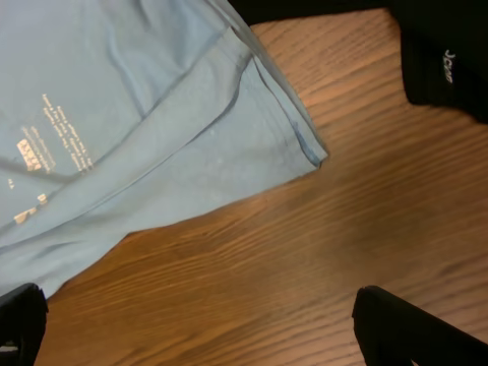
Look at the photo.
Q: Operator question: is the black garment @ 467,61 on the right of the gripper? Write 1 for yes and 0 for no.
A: 1
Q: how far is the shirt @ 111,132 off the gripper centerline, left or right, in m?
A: That's 0.09 m to the left.
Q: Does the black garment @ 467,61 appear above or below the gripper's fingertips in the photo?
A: The black garment @ 467,61 appears above the gripper's fingertips in the photo.
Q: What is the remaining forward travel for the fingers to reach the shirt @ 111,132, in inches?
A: Roughly 10 in.
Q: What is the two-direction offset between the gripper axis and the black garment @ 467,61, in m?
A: It's 0.17 m to the right and 0.05 m up in the gripper's frame.
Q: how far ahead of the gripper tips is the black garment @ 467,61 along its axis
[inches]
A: 6 in.
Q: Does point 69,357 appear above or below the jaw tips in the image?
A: Point 69,357 appears below the jaw tips in the image.
